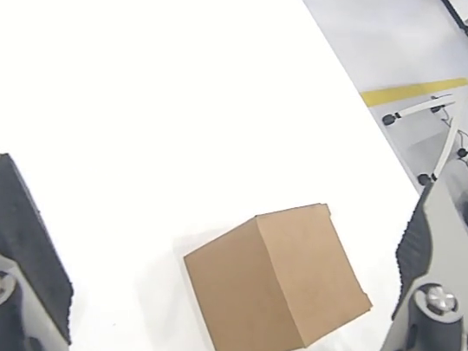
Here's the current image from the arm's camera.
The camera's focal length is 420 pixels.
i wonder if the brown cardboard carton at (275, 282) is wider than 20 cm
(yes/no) No.
